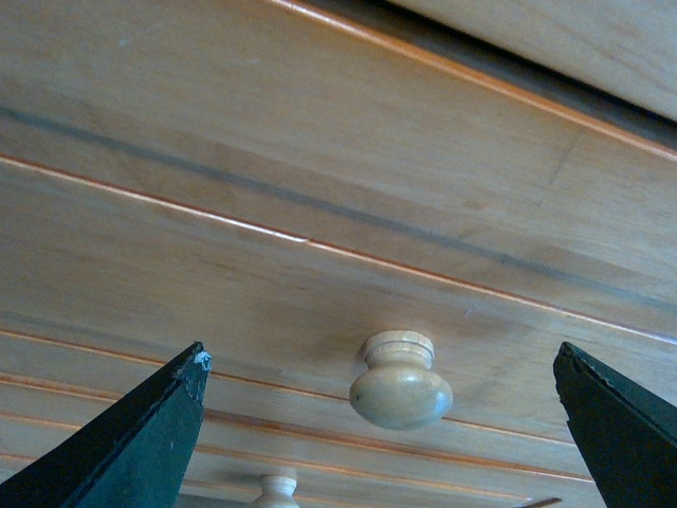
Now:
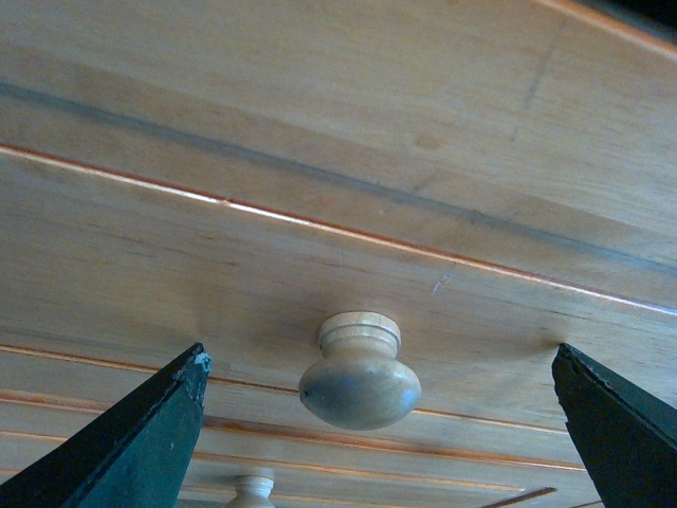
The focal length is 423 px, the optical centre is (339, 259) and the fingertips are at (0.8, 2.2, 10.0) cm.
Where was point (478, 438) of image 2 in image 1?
[491, 446]
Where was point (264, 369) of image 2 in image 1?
[310, 377]
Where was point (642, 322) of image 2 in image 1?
[640, 347]
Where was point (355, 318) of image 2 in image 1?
[398, 335]
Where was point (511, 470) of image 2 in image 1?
[520, 479]
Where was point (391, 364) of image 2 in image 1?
[430, 375]
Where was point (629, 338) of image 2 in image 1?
[630, 360]
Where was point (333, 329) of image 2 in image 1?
[378, 344]
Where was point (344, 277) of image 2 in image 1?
[392, 302]
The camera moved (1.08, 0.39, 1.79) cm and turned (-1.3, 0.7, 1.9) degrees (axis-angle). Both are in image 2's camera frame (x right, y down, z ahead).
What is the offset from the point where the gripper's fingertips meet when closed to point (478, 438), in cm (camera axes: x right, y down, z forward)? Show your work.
In image 1: (491, 446)
Lens distortion: small
Corrected for the turn = (491, 446) rotated by (1.3, -0.7, -1.9) degrees = (490, 429)
Shift in x = 490 - 478 = 12 px
Pixels from centre = 490 - 339 = 151 px
Depth = (focal length * move right - pixels from centre * move ahead) / shift = (423 * 1.08 - 151 * 1.79) / 12 = (456.84 - 270.29) / 12 = 186.55 / 12 = 15.5 cm
Right of the camera = (x - centre x) * depth / focal length = (478 - 339) * 15.5 / 423 = 5.1 cm
Down from the camera = (y - centre y) * depth / focal length = (438 - 259) * 15.5 / 423 = 6.6 cm
From the fingertips = (right, down, depth) - fingertips = (5.1, 6.6, 15.5) - (0.8, 2.2, 10.0) = (4.3, 4.4, 5.5) cm
Between the fingers? no
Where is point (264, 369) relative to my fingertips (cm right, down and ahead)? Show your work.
In image 1: (310, 377)
Lens distortion: small
Corrected for the turn = (310, 377) rotated by (1.3, -0.7, -1.9) degrees = (309, 368)
Shift in x = 309 - 264 = 45 px
Pixels from centre = 309 - 339 = -30 px
Depth = (focal length * move right - pixels from centre * move ahead) / shift = (423 * 1.08 - (-30) * 1.79) / 45 = (456.84 - (-53.7)) / 45 = 510.54 / 45 = 11.3 cm
Right of the camera = (x - centre x) * depth / focal length = (264 - 339) * 11.3 / 423 = -2.0 cm
Down from the camera = (y - centre y) * depth / focal length = (369 - 259) * 11.3 / 423 = 2.9 cm
From the fingertips = (right, down, depth) - fingertips = (-2.0, 2.9, 11.3) - (0.8, 2.2, 10.0) = (-2.8, 0.7, 1.3) cm
Between the fingers? maybe
